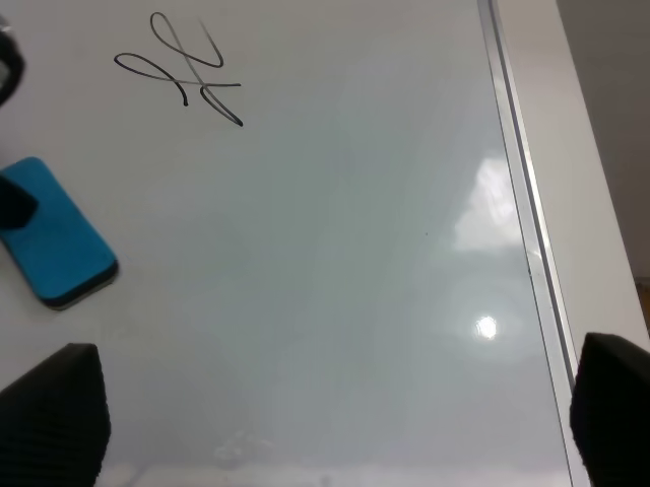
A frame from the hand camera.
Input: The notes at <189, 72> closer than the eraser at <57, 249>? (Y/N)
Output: N.
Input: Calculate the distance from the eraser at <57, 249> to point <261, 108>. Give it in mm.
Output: 210 mm.
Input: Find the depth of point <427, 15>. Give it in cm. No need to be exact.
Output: 63 cm.
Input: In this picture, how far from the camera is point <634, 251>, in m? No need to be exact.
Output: 1.15 m.
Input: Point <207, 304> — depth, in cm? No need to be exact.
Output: 42 cm.
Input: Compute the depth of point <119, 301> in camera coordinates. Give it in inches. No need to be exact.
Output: 16 in.
